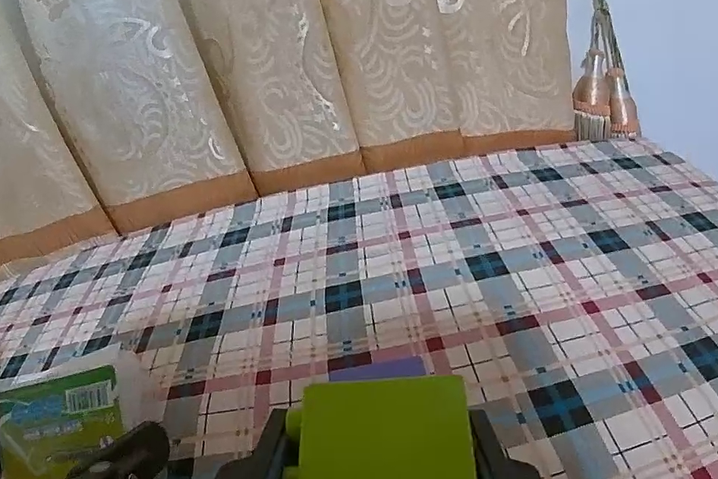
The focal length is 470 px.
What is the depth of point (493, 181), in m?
0.355
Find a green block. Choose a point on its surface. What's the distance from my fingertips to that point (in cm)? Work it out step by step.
Where the fingertips would meet: pixel (378, 430), depth ≈ 12.9 cm
Green block: pixel (385, 455), depth ≈ 9.6 cm
Ahead = object depth - fingertip depth = 9.6 - 12.9 = -3.3 cm
Right of the fingertips ≈ 0.1 cm
Down from the fingertips ≈ -0.4 cm
Distance = √(ahead² + right² + down²) = √((-3.3)² + 0.1² + (-0.4)²) = 3.3 cm
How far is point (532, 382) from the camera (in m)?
0.193
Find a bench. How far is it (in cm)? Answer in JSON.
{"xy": [634, 326], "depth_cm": 20.7}
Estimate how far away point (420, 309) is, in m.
0.246
